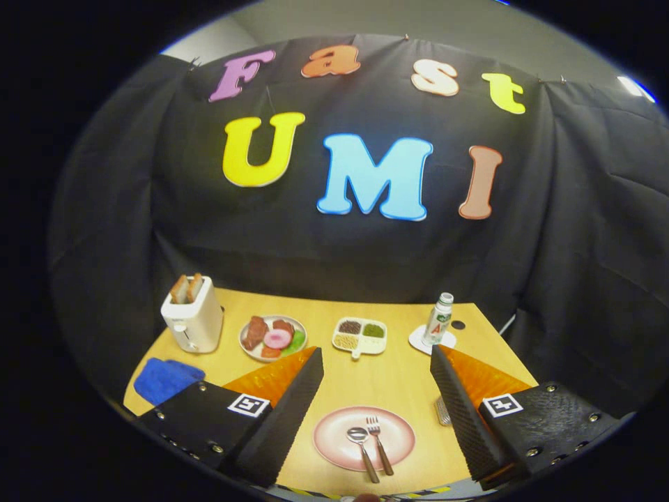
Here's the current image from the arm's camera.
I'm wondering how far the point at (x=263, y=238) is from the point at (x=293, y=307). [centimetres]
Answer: 31.0
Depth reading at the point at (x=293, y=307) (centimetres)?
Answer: 82.4
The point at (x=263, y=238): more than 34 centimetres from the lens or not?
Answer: Yes.
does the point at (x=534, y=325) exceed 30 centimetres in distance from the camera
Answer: Yes.
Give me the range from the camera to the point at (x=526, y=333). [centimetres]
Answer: 69.8
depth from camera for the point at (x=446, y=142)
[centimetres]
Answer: 63.0
